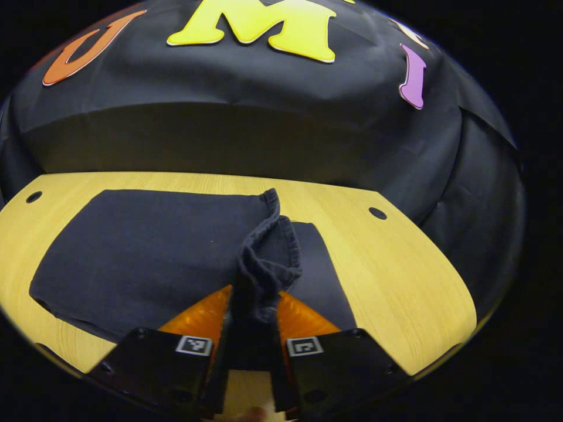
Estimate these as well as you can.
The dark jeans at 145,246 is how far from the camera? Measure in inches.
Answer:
Approximately 6.2 inches.
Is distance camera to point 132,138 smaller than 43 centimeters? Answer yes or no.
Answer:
Yes.
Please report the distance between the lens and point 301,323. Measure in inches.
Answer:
Approximately 3.6 inches.
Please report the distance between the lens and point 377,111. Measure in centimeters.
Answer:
Approximately 34.0 centimeters.
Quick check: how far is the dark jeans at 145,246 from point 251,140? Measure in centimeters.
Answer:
Approximately 26.7 centimeters.
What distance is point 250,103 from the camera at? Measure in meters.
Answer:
Approximately 0.271 meters.
